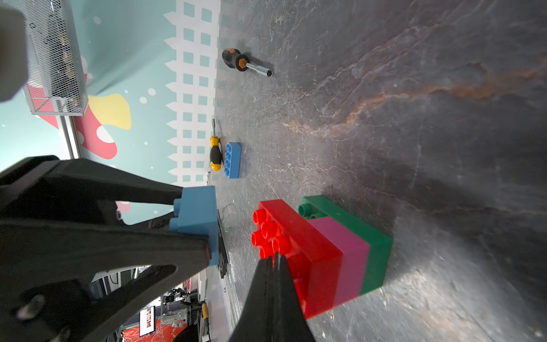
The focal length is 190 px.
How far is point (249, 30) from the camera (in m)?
0.335
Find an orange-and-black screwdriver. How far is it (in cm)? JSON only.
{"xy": [234, 58], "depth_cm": 33.4}
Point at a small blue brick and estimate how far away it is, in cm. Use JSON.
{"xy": [194, 208], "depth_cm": 10.5}
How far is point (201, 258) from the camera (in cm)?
9.7
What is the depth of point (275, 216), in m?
0.125
